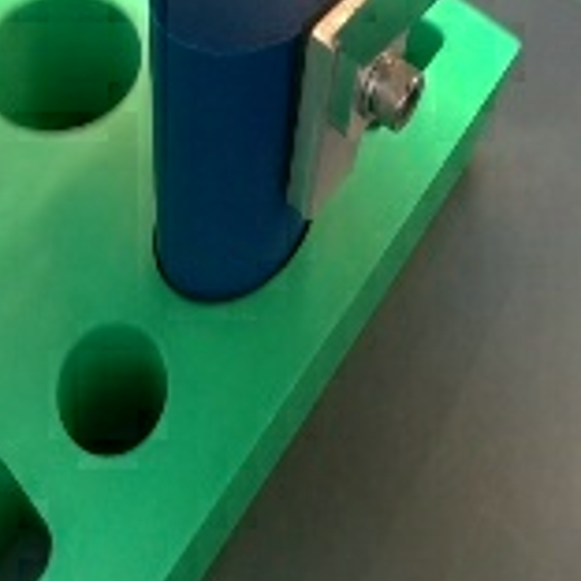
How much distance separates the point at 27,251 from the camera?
0.150 m

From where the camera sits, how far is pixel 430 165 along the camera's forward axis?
0.184 meters

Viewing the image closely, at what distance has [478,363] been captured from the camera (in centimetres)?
21.7

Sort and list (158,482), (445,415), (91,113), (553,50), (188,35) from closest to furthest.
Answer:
(188,35)
(158,482)
(445,415)
(91,113)
(553,50)

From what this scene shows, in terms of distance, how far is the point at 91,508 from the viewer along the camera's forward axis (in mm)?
127

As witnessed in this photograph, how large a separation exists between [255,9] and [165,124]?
0.027m

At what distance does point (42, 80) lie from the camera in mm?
212

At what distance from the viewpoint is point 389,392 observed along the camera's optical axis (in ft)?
0.679

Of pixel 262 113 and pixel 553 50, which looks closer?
pixel 262 113

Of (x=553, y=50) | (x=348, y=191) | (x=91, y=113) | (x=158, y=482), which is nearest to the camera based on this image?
(x=158, y=482)

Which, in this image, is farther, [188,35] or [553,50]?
[553,50]

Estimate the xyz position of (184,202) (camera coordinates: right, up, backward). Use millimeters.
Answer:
(-24, 15, -131)

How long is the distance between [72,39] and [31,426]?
12.5 centimetres

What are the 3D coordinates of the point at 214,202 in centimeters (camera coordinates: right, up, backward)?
(-1.7, 1.5, -12.9)

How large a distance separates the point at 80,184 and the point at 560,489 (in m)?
0.168

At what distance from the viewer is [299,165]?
12.6 cm

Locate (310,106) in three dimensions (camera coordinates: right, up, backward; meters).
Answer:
(0.004, 0.027, -0.114)

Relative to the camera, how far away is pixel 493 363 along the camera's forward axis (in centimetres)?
21.8

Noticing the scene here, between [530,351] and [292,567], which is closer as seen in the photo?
[292,567]

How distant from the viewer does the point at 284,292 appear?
0.517 feet

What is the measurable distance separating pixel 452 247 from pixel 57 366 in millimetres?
157

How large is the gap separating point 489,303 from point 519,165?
59mm

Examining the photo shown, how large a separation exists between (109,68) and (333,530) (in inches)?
5.88
